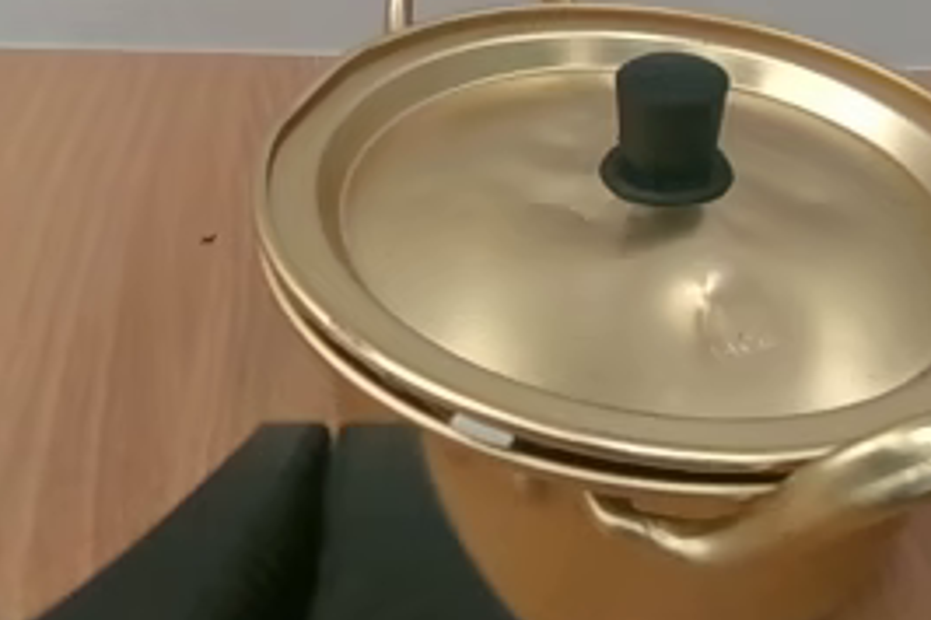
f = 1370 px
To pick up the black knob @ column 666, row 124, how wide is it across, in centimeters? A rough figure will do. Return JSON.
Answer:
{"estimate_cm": 2}
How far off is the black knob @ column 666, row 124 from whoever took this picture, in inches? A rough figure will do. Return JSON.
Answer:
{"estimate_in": 11}
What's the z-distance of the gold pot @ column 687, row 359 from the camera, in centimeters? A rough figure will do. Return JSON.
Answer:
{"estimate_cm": 25}
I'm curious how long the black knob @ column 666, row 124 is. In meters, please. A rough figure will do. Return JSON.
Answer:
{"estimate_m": 0.03}
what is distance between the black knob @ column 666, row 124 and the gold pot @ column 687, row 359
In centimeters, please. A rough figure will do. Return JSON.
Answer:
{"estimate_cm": 5}
